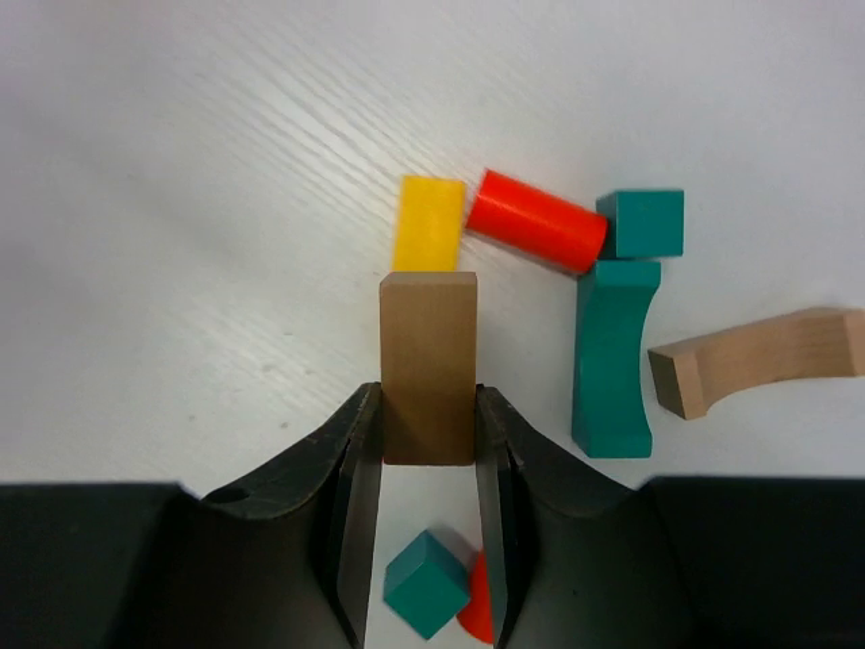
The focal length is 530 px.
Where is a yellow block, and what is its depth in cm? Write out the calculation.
Position in the image: (429, 223)
Edges: (397, 222), (461, 229)
Span in the image = √((461 − 397)² + (229 − 222)²) = 64 px
Real span ≈ 2.5 cm
Distance = focal length × real span ÷ span in the image = 530 × 2.5 ÷ 64 = 20.7 cm
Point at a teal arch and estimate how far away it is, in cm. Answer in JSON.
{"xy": [615, 354], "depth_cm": 21.0}
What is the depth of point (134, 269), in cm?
21.8
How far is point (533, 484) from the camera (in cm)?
7.6
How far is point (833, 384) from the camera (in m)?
0.22
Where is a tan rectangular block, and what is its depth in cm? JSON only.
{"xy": [429, 354], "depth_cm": 13.3}
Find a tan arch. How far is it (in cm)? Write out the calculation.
Position in the image: (757, 358)
Edges: (752, 321), (768, 383)
Span in the image = √((768 − 752)² + (383 − 321)²) = 64 px
Real span ≈ 2.6 cm
Distance = focal length × real span ÷ span in the image = 530 × 2.6 ÷ 64 = 21.5 cm
